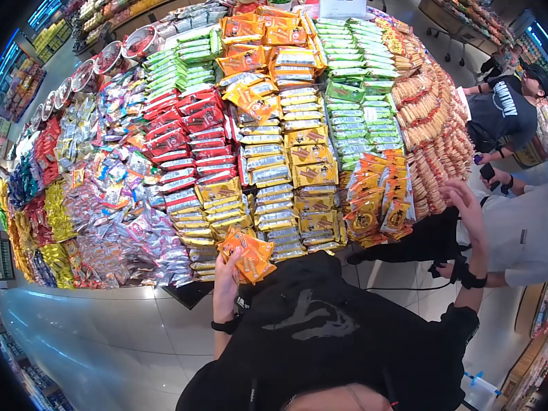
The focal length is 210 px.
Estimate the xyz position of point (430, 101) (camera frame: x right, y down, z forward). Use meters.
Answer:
(0.711, -0.484, 0.670)

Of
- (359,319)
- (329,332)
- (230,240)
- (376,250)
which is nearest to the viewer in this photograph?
(329,332)

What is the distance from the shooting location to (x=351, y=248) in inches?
60.55

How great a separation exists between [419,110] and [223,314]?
1016mm

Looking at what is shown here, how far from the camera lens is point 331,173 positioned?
637mm

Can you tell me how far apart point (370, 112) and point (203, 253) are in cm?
80.5

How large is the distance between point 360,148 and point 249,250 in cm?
48.3

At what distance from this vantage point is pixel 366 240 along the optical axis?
710 millimetres

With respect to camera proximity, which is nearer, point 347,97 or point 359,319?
point 359,319

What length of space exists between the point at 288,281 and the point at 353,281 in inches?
51.33

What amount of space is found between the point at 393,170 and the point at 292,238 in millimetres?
430

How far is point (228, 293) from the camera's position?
0.465 m

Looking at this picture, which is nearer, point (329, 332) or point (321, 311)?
point (329, 332)

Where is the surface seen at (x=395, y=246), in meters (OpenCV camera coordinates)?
(0.884, 0.300, 1.333)

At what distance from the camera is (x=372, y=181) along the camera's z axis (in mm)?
615

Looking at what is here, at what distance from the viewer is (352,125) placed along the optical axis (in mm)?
660

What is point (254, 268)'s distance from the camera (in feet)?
1.597

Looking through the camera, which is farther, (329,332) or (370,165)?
(370,165)

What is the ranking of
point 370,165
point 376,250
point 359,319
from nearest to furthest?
point 359,319, point 370,165, point 376,250

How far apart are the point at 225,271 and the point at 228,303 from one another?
0.270 ft

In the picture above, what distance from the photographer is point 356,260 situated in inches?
60.59

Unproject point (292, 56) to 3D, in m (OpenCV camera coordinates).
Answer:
(0.048, -0.435, 0.499)

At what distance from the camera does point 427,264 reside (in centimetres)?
151.4
